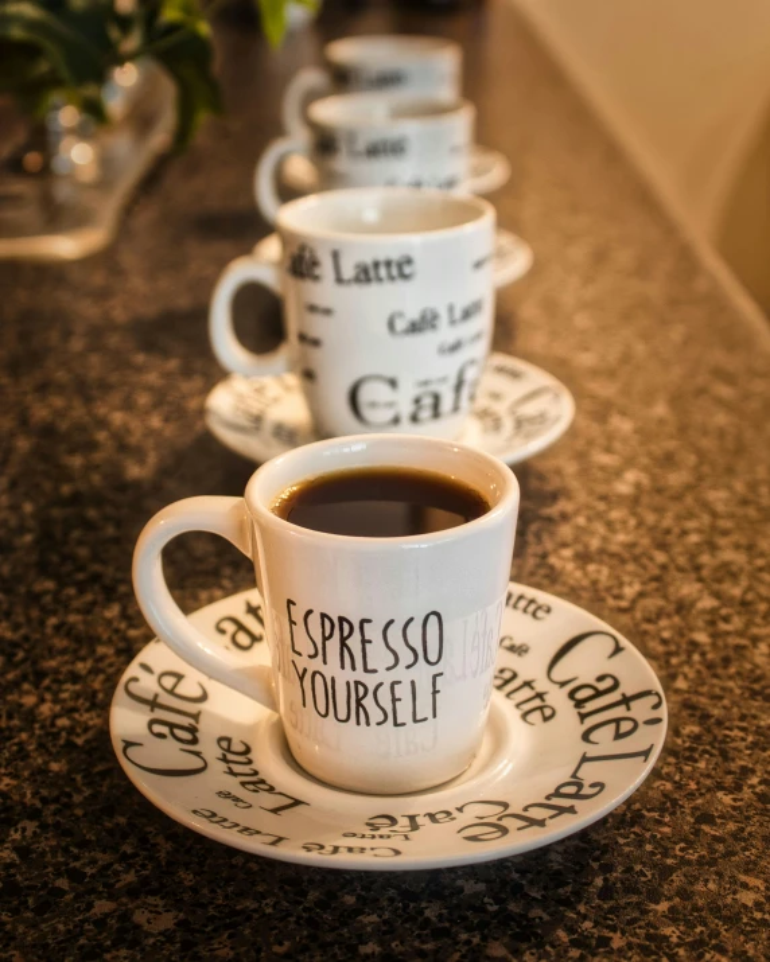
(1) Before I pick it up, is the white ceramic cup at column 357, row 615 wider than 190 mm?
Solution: no
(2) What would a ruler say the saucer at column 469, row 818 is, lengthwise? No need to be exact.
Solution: 132 mm
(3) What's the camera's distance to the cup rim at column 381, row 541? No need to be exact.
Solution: 401 mm
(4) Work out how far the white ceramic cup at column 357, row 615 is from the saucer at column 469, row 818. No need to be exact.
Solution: 54 mm
